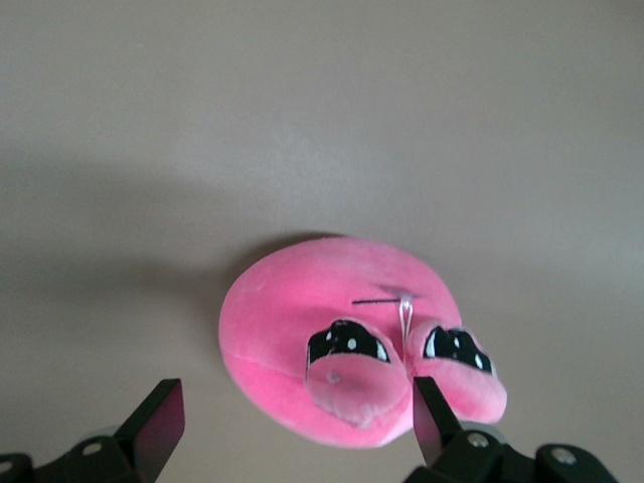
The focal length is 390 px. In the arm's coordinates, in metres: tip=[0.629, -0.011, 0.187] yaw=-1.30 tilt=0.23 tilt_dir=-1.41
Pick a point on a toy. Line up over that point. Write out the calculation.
Toy: at (332, 332)
Going straight down, the gripper lands at: (276, 323)
Error right in the picture ~ 0.025 m
Error up in the picture ~ 0.007 m (measured parallel to the ground, though from here the point appears below the landing spot)
Picture right, in the arm's axes = (cos(yaw), sin(yaw)) = (cos(-1.30), sin(-1.30)) = (0.267, -0.964)
Picture up, in the arm's axes = (-sin(yaw), cos(yaw)) = (0.964, 0.267)
Move = error right * picture right + error up * picture up = 0.025 * (0.267, -0.964) + 0.007 * (0.964, 0.267) = (0.013, -0.022) m
New position = tip + move = (0.629, -0.011) + (0.013, -0.022) = (0.642, -0.033) m
Length of the move = sqrt(0.013**2 + (-0.022)**2) = 0.026 m
Already lined up (within 0.02 m)? 0.026 >= 0.02, so no
